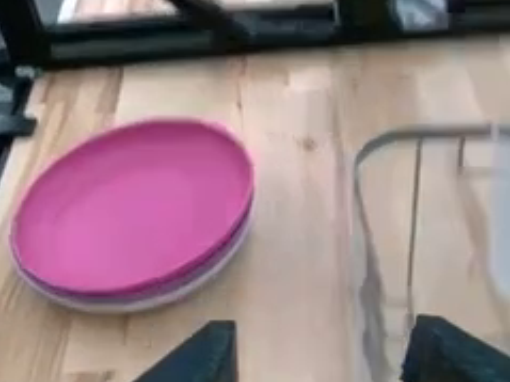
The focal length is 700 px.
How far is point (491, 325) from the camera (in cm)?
48.4
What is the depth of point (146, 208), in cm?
57.6
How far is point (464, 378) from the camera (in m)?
0.084
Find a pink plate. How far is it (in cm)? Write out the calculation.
Location: (135, 208)
Edge pixels: (16, 256), (250, 162)
Span in pixels = sqrt((250 - 16)**2 + (256 - 162)**2) = 252 px
Real span ~ 19.5 cm
Distance = focal length * real span / span in pixels = 700 * 19.5 / 252 = 54.2 cm
